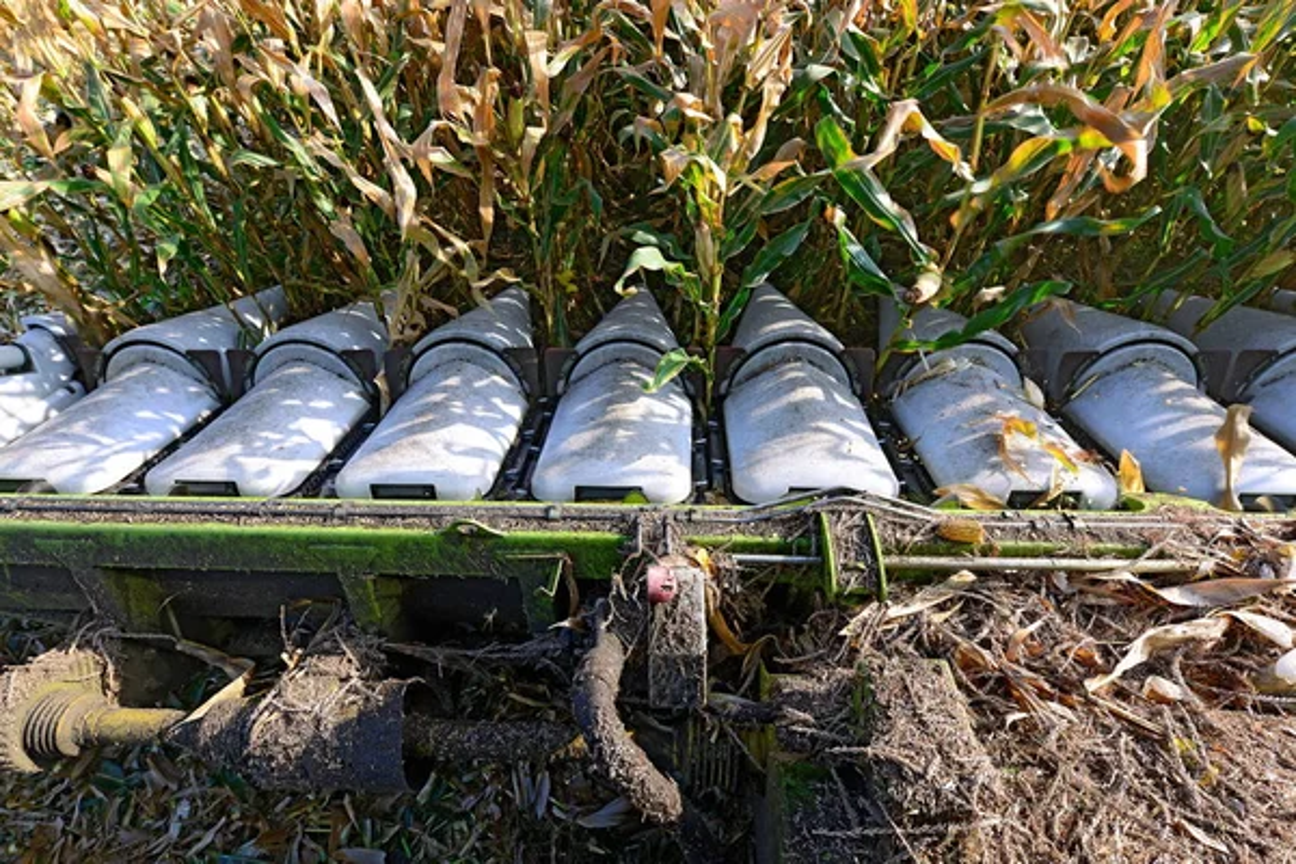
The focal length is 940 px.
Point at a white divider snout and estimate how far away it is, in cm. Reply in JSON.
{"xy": [281, 413], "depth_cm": 377.2}
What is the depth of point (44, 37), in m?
3.928
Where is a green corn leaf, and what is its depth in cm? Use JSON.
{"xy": [992, 316], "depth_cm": 360.5}
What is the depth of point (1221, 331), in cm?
439.4
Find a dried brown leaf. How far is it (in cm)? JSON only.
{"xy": [1161, 644], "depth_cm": 289.1}
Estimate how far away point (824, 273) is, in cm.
484.5
